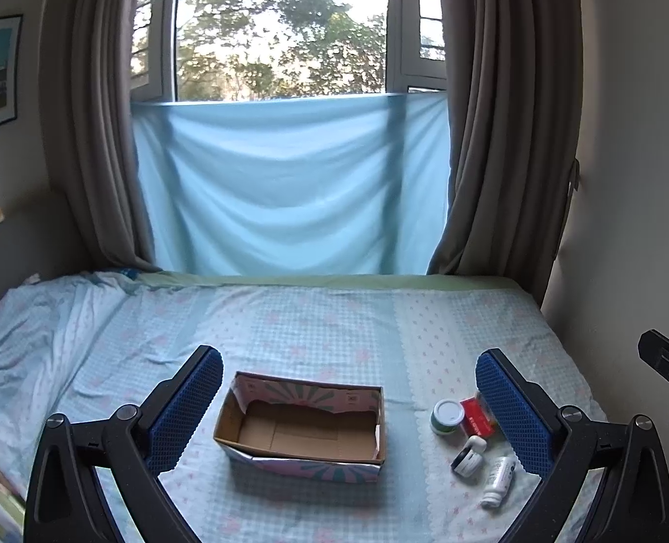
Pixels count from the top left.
Prompt: Taking the spot at (605,214) as the reference, how far behind it is the spot at (224,255) in depth (centimetres)? Tell me briefly.
Response: Estimated 63.7 cm.

Prompt: How far off is the spot at (228,357) from the spot at (167,259) (centimetres)? Tell me briefly.
Response: Best guess: 80.9 cm.

Prompt: How far does the spot at (355,75) sit from the spot at (483,137) (centimetres)? Tell me briefly.
Response: It's about 52.8 cm.

Prompt: Distance, the spot at (605,214) to the spot at (224,255) (centimetres)? Tell me briefly.
Response: Somewhere around 144.1 cm.

Prompt: Of the spot at (355,75) and the spot at (228,357), which sits deeper in the scene? Tell me briefly.
Response: The spot at (355,75) is the farther one.

Prompt: From this vantage point, how far off is the spot at (483,137) (centimetres)? Tell me briefly.
Response: The spot at (483,137) sits about 73.7 cm away.

